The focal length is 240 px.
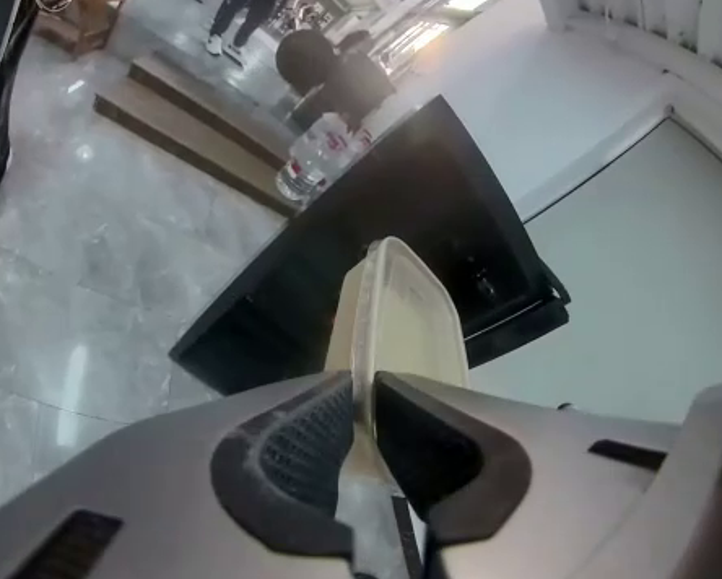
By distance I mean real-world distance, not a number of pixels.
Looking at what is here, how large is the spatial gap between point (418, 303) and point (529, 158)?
172.5 centimetres

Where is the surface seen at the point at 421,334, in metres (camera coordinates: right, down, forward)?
(0.046, 0.034, 0.185)

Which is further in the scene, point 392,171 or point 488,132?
point 488,132

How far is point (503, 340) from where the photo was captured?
43.2cm

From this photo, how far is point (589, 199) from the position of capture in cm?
115.6

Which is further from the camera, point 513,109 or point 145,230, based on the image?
point 513,109

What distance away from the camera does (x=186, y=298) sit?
0.988 meters

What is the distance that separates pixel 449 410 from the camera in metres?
0.077

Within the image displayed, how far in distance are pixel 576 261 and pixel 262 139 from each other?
2.314m

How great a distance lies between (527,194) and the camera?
4.102 ft

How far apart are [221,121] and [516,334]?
202.2 centimetres

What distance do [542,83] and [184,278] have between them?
273.1cm

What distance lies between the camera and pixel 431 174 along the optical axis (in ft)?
1.000

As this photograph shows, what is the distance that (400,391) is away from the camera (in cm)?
9.7

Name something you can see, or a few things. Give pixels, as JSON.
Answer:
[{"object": "container", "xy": [405, 321]}]

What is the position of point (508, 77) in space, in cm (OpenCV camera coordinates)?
(128.3, -177.8, 146.4)

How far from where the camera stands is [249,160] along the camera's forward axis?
156.0 centimetres

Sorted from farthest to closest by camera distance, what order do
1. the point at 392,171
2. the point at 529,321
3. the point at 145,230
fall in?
1. the point at 145,230
2. the point at 529,321
3. the point at 392,171
